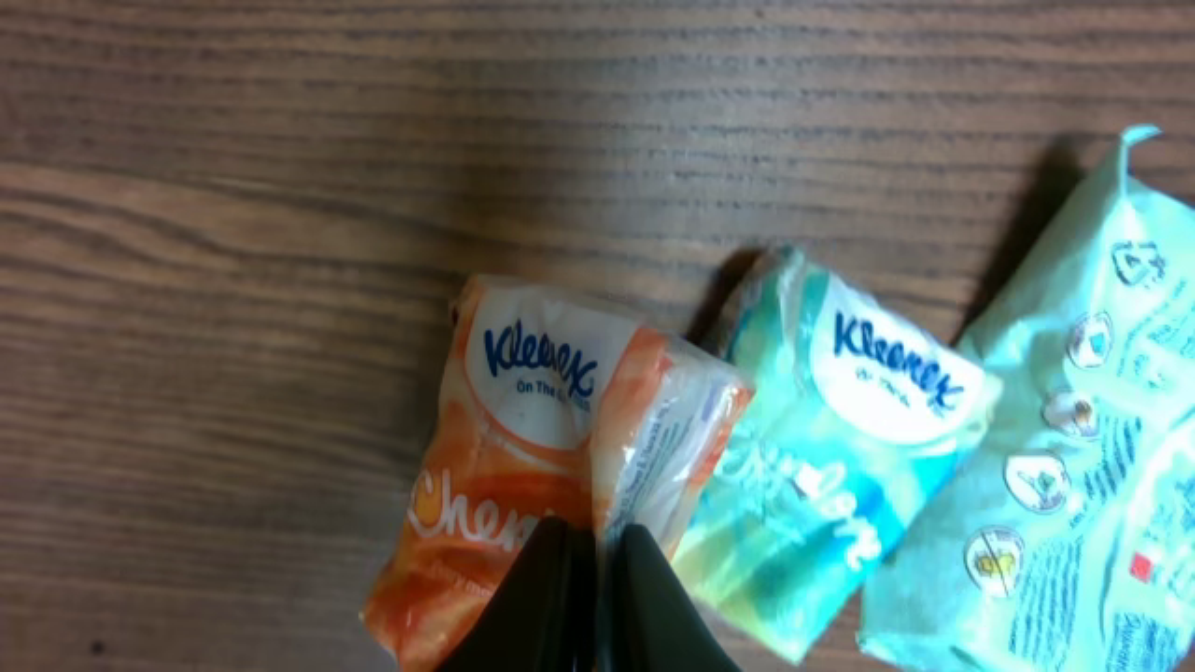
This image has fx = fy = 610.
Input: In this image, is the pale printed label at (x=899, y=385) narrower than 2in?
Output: Yes.
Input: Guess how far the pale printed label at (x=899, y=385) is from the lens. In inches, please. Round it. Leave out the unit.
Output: 4
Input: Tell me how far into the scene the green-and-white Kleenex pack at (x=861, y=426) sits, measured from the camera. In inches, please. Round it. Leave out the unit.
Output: 4
